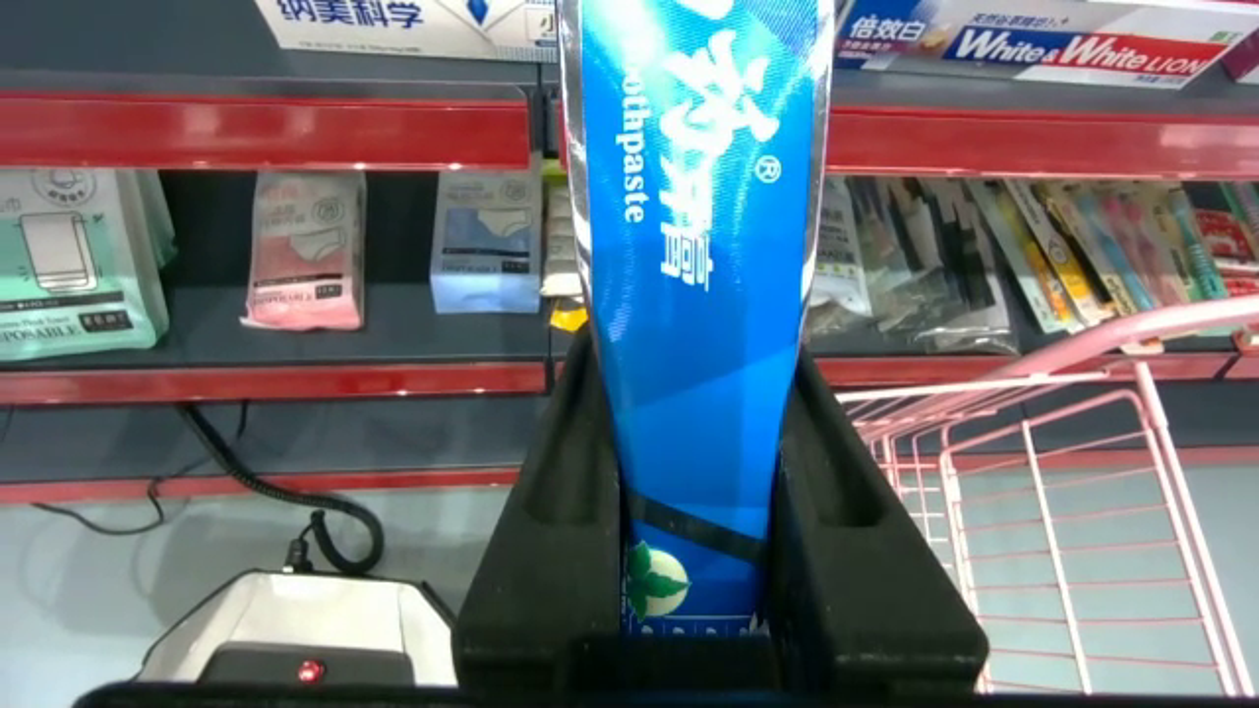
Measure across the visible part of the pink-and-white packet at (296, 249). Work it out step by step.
Real span ≈ 11.7 cm
Edge pixels: (252, 249), (360, 251)
Apparent span = √((360 − 252)² + (251 − 249)²) = 108 px
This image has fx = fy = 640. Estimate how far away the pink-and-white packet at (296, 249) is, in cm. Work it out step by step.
Depth = focal length × real span / apparent span = 640 × 11.7 / 108 = 69.3 cm
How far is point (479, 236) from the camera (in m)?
0.714
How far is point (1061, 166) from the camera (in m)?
0.390
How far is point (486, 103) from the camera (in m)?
0.332
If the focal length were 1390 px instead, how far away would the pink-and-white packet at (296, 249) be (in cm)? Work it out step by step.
Depth = focal length × real span / apparent span = 1390 × 11.7 / 108 = 150.6 cm
